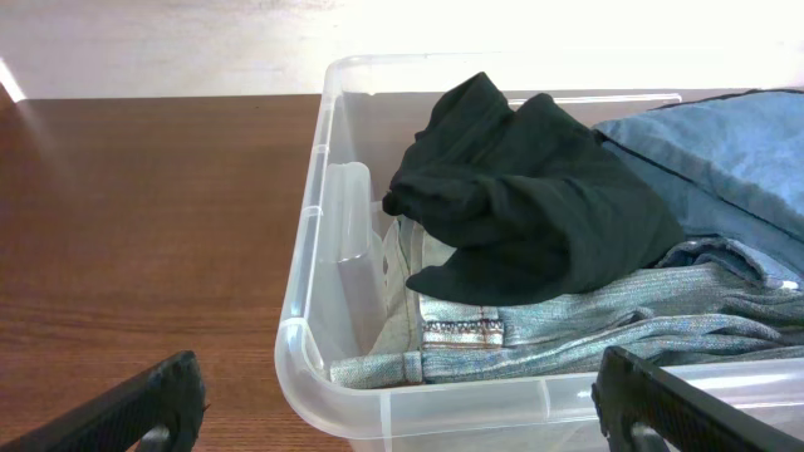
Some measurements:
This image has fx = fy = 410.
The black garment at (528, 200) has a depth from the camera of 0.170 m.
The blue cloth at (716, 150) has a depth from the camera of 0.203 m.
In the gripper frame, the vertical correction needed to align with the black garment at (528, 200) is 0.007 m up.
The lateral offset of the black garment at (528, 200) from the gripper fingertips is 0.052 m to the right.
